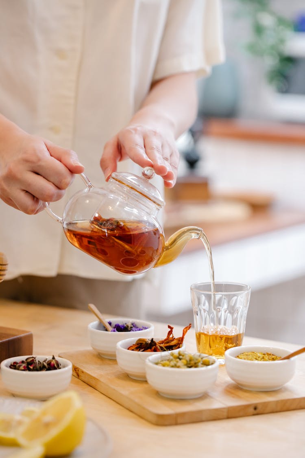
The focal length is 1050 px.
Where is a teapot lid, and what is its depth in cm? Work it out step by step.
Position in the image: (140, 184)
Edge pixels: (114, 172), (164, 202)
Apparent size = √((164 - 114)² + (202 - 172)²) = 58 px
Real size ≈ 6.7 cm
Distance = focal length · real size / apparent size = 1050 · 6.7 / 58 = 121.3 cm
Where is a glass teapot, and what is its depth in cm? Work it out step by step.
Position in the image: (122, 223)
Edge pixels: (44, 202), (184, 246)
Apparent size = √((184 - 44)² + (246 - 202)²) = 147 px
Real size ≈ 16.6 cm
Distance = focal length · real size / apparent size = 1050 · 16.6 / 147 = 118.6 cm
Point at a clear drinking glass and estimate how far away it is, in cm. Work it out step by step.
Position in the image: (219, 316)
Edge pixels: (220, 363), (223, 283)
Apparent size = √((223 - 220)² + (363 - 283)²) = 80 px
Real size ≈ 9.6 cm
Distance = focal length · real size / apparent size = 1050 · 9.6 / 80 = 126.0 cm
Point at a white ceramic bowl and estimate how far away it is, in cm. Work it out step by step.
Position in the image: (180, 378)
Edge pixels: (147, 376), (214, 381)
Apparent size = √((214 - 147)² + (381 - 376)²) = 67 px
Real size ≈ 7.0 cm
Distance = focal length · real size / apparent size = 1050 · 7.0 / 67 = 109.7 cm
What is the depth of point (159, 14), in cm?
147.5
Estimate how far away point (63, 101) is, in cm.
146.9
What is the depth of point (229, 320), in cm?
124.6
